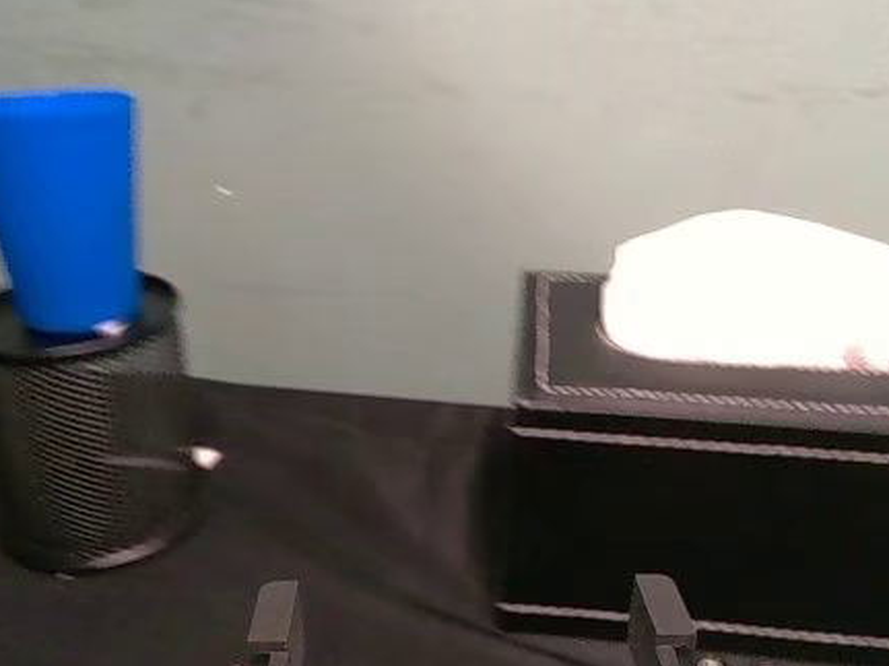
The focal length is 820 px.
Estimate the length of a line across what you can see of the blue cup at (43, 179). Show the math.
Real span ≈ 9.2 cm
Edge pixels: (41, 92), (47, 333)
Span in the image = √((47 - 41)² + (333 - 92)²) = 241 px
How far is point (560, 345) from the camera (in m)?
0.298
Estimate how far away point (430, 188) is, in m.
0.669
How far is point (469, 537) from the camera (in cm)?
34.1
